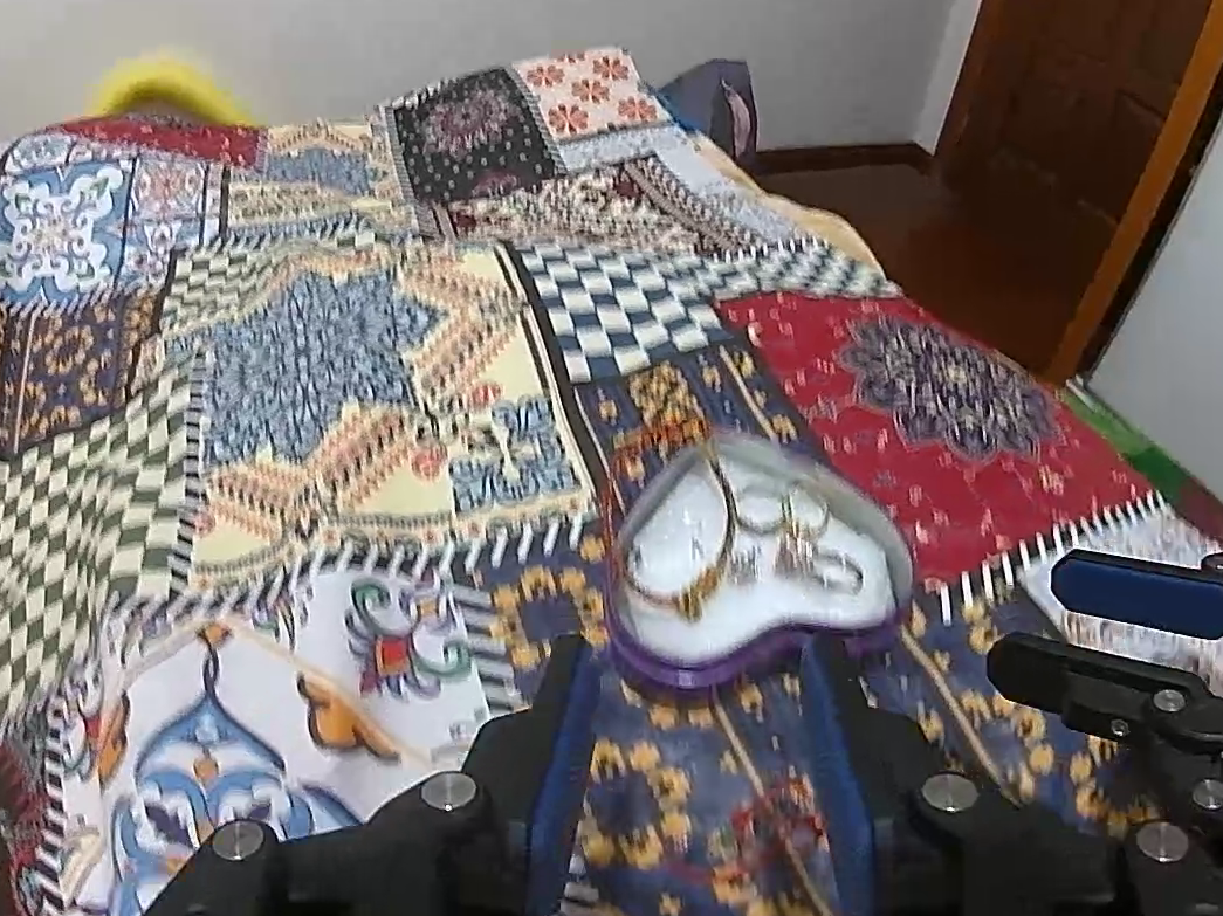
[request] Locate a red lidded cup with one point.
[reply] I can't spot any red lidded cup.
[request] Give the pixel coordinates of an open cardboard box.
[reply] I can't see the open cardboard box here.
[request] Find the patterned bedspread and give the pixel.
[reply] (290, 379)
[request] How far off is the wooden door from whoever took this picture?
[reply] 50.9 in.
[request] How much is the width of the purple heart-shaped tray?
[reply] 3.7 in.
